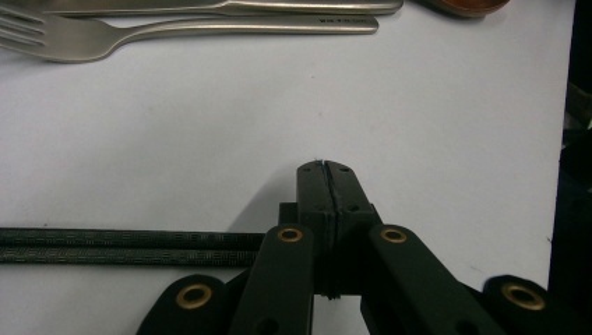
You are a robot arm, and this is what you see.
What's the camera depth reading for the spot at pixel [390, 126]? Answer: around 14.2 centimeters
Depth of the steel table fork at pixel [140, 34] from the viewer? Answer: around 12.9 centimeters
How much further from the lens than the spot at pixel [372, 257] is the spot at pixel [370, 158]? Answer: around 6.5 centimeters
Of the spot at pixel [172, 150] and the spot at pixel [270, 87], which sits deeper in the scene? Answer: the spot at pixel [270, 87]
